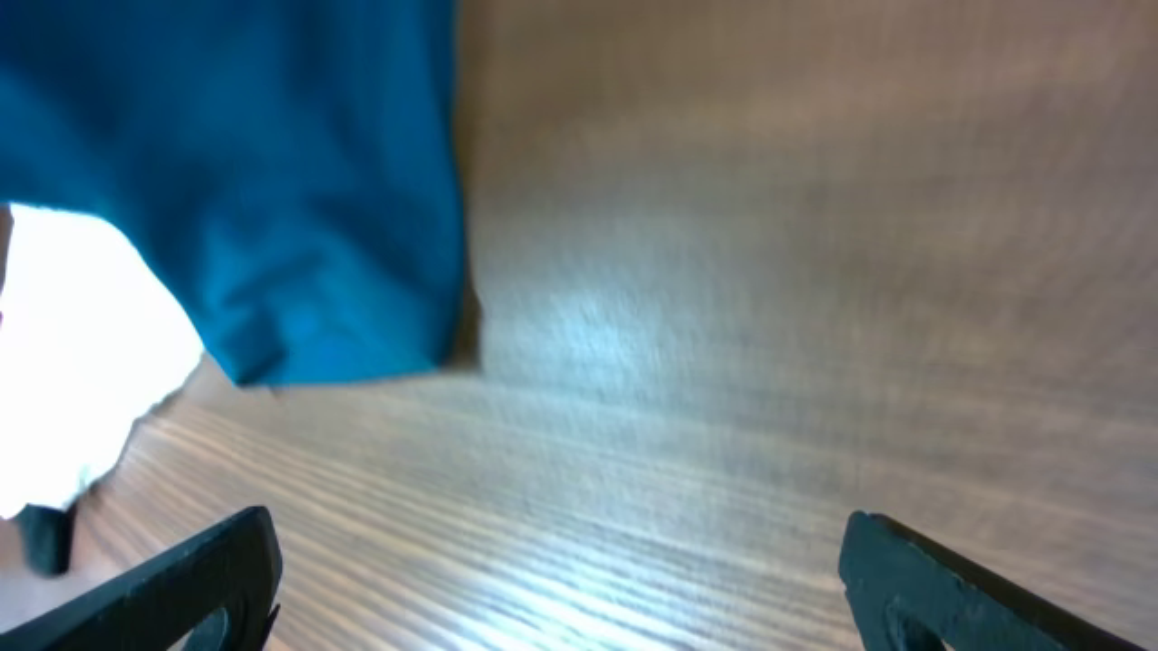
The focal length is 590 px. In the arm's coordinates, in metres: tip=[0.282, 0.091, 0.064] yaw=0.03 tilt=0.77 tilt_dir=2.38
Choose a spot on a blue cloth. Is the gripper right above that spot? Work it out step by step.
Blue cloth: pixel (308, 259)
Where the gripper would land: (743, 472)
Offset right in the picture: about -0.208 m
Offset up in the picture: about 0.081 m
Picture right, in the arm's axes = (cos(yaw), sin(yaw)) = (cos(0.03), sin(0.03)) = (1.000, 0.030)
Picture up, in the arm's axes = (-sin(yaw), cos(yaw)) = (-0.030, 1.000)
Move = offset right * picture right + offset up * picture up = -0.208 * (1.000, 0.030) + 0.081 * (-0.030, 1.000) = (-0.210, 0.075) m
New position = tip + move = (0.282, 0.091) + (-0.210, 0.075) = (0.072, 0.166) m
Length of the move = sqrt((-0.210)^2 + 0.075^2) = 0.223 m
Lined up (within 0.02 m)? 0.223 >= 0.02, so no
